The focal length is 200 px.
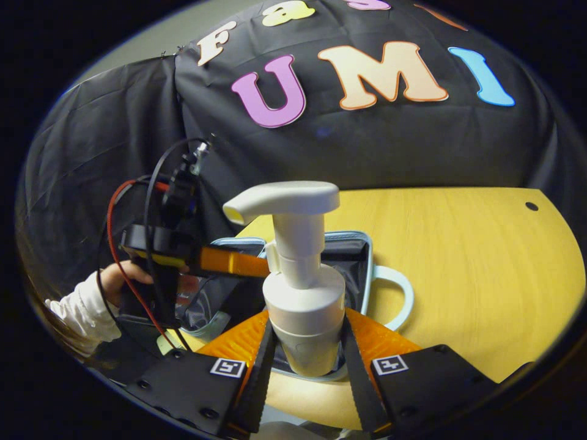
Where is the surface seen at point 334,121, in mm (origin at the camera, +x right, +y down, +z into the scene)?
(131, -381, 575)

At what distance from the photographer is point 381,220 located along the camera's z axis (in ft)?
1.71

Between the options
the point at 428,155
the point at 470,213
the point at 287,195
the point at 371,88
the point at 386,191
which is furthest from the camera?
the point at 386,191

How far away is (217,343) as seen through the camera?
0.08 metres

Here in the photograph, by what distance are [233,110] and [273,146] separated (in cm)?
26.8

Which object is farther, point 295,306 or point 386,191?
point 386,191

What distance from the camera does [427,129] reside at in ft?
1.48

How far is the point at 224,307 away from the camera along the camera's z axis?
0.32 m

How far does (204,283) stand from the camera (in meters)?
0.42

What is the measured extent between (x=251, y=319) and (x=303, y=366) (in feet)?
0.22

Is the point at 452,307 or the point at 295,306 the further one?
the point at 452,307

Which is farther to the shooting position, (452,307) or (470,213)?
(470,213)

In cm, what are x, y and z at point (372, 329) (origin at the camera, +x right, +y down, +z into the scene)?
(4.7, 7.6, 9.4)

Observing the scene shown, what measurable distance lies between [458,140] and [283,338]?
2.395ft

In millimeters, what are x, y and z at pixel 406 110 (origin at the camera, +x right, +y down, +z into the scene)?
(345, -398, 444)

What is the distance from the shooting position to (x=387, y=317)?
0.26 m

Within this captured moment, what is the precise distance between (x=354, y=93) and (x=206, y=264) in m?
0.66

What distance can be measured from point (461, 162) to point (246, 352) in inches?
30.00

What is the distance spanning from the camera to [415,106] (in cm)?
42.2

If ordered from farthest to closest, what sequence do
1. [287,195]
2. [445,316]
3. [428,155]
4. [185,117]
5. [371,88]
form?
[185,117]
[428,155]
[371,88]
[445,316]
[287,195]

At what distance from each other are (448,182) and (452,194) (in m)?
0.06

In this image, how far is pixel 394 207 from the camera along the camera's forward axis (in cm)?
55.6

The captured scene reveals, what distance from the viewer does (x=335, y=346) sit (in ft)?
0.36
